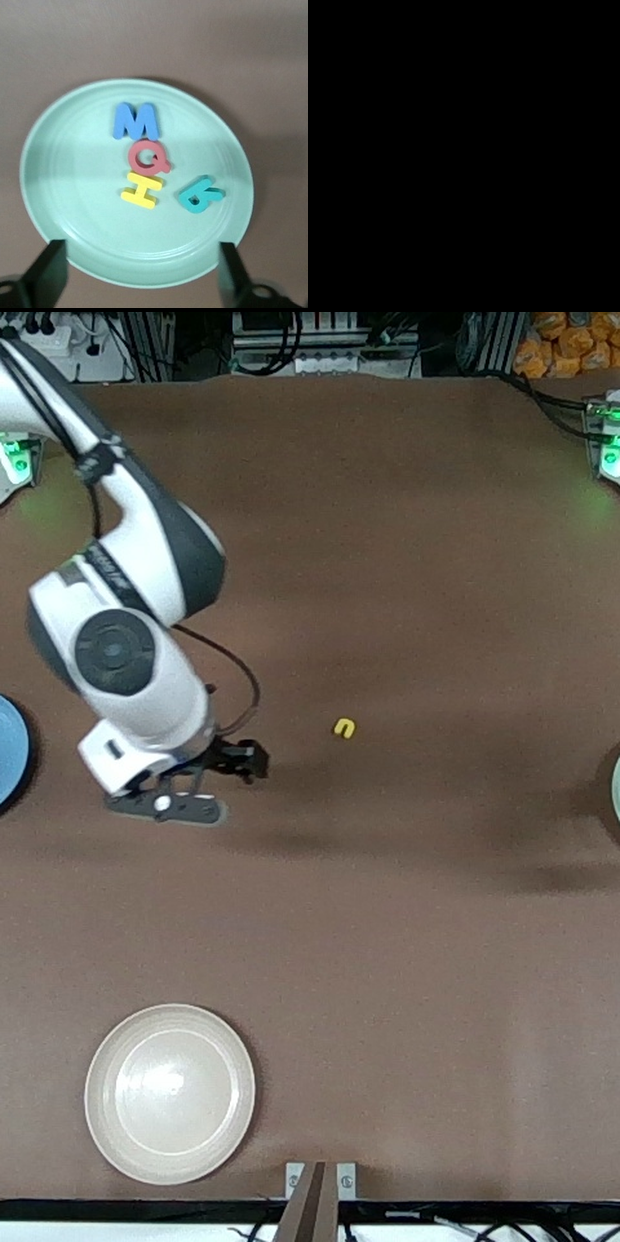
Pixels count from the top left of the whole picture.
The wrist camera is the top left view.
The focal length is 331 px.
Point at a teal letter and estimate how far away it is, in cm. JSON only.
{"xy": [200, 196], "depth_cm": 29.0}
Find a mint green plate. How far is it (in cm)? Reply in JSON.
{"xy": [58, 213], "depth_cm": 31.2}
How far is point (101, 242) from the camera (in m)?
0.324
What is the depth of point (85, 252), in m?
0.321
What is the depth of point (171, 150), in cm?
28.5
